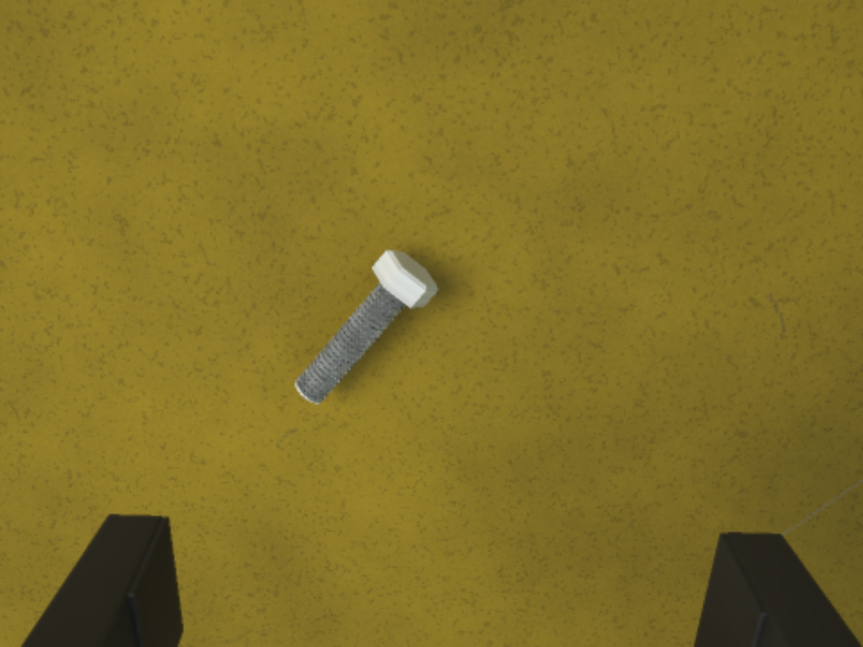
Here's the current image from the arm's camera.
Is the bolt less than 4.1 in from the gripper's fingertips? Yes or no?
yes
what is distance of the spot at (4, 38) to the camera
It's about 6.4 in away.
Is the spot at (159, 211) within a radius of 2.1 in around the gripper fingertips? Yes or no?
no
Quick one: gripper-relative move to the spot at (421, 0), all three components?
0.1 in left, 2.8 in up and 3.3 in forward.
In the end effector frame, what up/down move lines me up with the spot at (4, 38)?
It's 2.5 in up.
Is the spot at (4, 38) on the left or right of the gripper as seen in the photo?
The answer is left.
